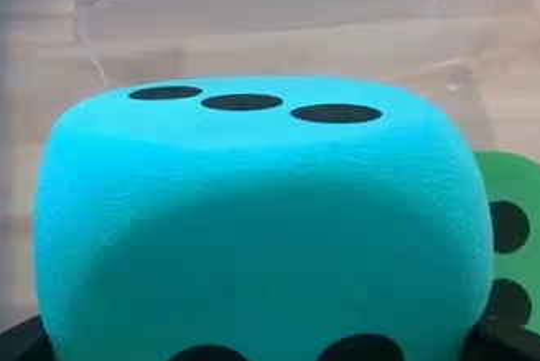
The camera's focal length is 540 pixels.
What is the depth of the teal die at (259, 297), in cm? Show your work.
Real size ≈ 7.4 cm
Edges: (37, 306), (490, 288)
Size in pixels = √((490 − 37)² + (306 − 288)²) = 453 px
Depth = focal length × real size / size in pixels = 540 × 7.4 / 453 = 8.8 cm
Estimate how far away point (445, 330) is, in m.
0.09
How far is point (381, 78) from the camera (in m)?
0.26
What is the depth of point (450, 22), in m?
0.26
